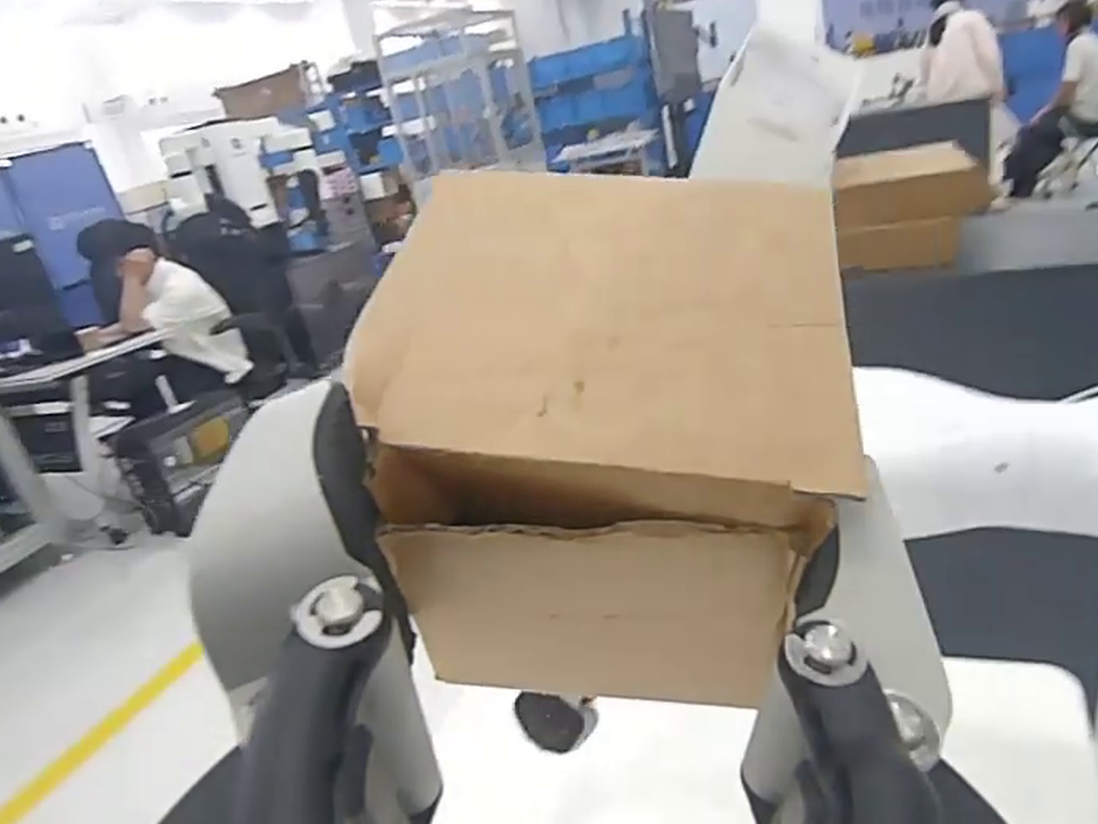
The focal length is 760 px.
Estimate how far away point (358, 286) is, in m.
5.03
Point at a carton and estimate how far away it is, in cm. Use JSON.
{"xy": [902, 208], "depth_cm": 113.5}
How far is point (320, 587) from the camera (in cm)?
9.1
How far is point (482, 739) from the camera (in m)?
0.77
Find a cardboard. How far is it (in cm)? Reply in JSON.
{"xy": [606, 400], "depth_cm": 11.6}
